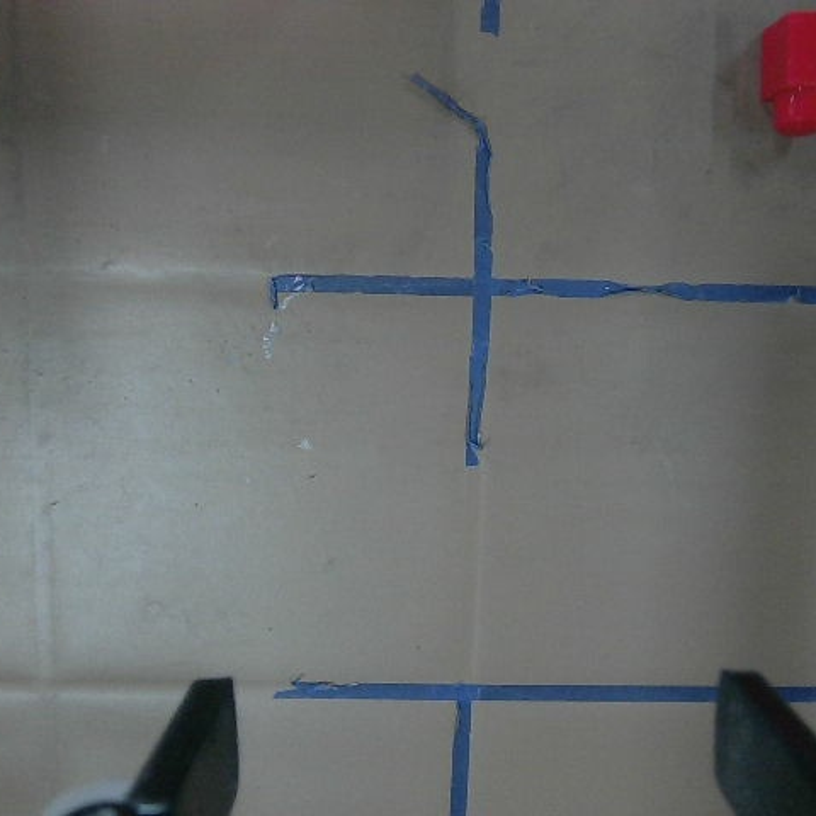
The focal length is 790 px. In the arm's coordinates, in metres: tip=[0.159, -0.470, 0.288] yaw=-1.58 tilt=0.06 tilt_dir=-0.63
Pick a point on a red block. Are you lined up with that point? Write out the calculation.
Red block: pixel (804, 46)
Spot straight below the gripper: (419, 475)
Offset right in the picture ≈ 0.199 m
Offset up in the picture ≈ 0.221 m
Picture right, in the arm's axes = (cos(yaw), sin(yaw)) = (cos(-1.58), sin(-1.58)) = (-0.009, -1.000)
Picture up, in the arm's axes = (-sin(yaw), cos(yaw)) = (1.000, -0.009)
Move = offset right * picture right + offset up * picture up = 0.199 * (-0.009, -1.000) + 0.221 * (1.000, -0.009) = (0.219, -0.201) m
Target = tip + move = (0.159, -0.470) + (0.219, -0.201) = (0.378, -0.671) m
Length of the move = sqrt(0.219^2 + (-0.201)^2) = 0.297 m
Lined up (within 0.02 m)? 0.297 >= 0.02, so no
